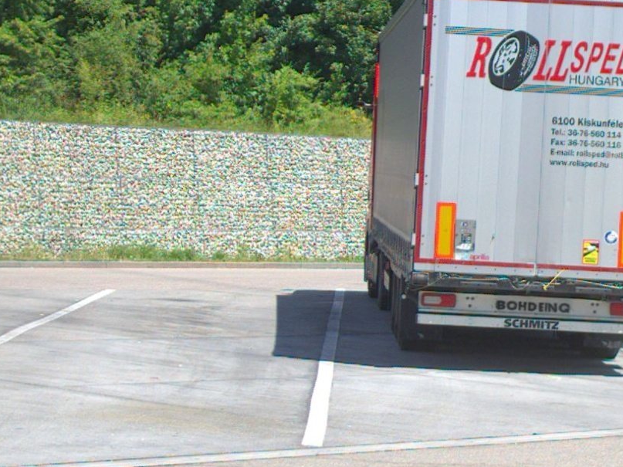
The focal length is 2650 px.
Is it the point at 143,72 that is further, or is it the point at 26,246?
the point at 143,72

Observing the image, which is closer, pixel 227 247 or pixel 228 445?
pixel 228 445

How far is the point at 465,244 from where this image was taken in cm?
2667

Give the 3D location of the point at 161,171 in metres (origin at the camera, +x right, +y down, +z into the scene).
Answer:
(-2.95, -1.21, 52.28)

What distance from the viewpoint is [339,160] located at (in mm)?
55696

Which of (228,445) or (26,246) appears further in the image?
(26,246)

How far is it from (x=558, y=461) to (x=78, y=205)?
33322 millimetres

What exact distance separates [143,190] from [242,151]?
2823 millimetres

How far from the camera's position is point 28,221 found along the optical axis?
1961 inches

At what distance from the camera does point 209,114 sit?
55.8 metres

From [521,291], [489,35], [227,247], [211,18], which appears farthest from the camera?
[211,18]

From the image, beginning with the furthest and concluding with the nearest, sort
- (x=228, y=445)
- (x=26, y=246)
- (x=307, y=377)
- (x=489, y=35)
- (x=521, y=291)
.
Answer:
1. (x=26, y=246)
2. (x=521, y=291)
3. (x=489, y=35)
4. (x=307, y=377)
5. (x=228, y=445)

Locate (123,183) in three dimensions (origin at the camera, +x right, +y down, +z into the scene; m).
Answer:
(-3.63, -0.97, 51.50)

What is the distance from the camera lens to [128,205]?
5156 cm

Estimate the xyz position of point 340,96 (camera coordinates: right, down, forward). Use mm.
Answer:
(660, -3069, 59394)

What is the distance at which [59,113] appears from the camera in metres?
52.2

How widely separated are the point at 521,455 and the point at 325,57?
41589 millimetres

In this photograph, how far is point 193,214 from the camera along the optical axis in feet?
173

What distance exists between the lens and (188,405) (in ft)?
71.2

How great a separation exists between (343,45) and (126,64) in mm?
6369

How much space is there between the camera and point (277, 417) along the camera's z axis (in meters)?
21.1

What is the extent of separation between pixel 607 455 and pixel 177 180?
34.3m

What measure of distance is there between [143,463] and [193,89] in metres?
38.6
